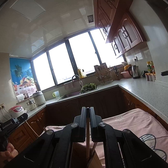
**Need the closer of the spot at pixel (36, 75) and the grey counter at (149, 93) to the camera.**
The grey counter at (149, 93)

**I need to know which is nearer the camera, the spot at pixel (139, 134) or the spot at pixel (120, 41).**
The spot at pixel (139, 134)

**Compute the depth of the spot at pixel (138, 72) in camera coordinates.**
111 centimetres

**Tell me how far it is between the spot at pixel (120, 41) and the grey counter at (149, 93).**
97 centimetres

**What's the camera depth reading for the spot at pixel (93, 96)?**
129 centimetres

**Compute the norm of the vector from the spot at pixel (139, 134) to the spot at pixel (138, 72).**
116 centimetres

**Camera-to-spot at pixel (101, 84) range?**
165 centimetres

